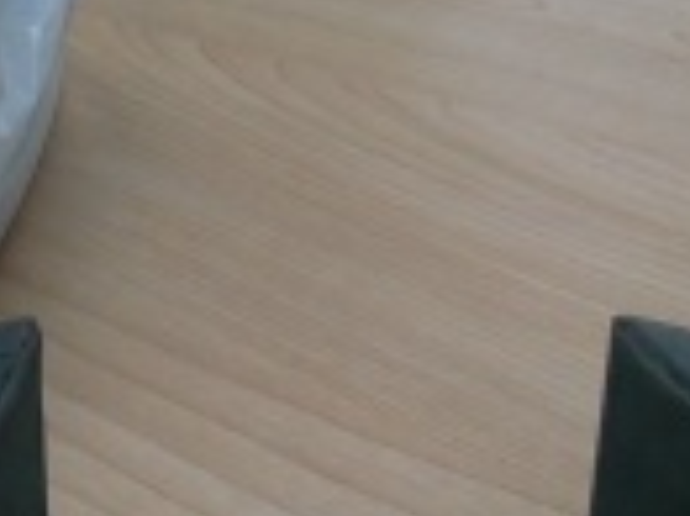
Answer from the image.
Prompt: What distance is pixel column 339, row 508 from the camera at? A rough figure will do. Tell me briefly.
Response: The distance between the lens and pixel column 339, row 508 is 21 centimetres.

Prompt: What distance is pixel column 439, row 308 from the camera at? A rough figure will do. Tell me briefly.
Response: The distance between the lens and pixel column 439, row 308 is 25 centimetres.

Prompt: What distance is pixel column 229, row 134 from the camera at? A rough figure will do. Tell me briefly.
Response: The distance between the lens and pixel column 229, row 134 is 31 centimetres.

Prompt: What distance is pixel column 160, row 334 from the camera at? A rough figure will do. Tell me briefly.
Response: The distance between the lens and pixel column 160, row 334 is 25 centimetres.

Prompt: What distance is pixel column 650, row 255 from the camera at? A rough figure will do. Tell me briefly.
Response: The distance between the lens and pixel column 650, row 255 is 25 centimetres.

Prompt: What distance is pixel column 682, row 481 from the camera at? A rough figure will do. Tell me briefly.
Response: The distance between the lens and pixel column 682, row 481 is 9 centimetres.

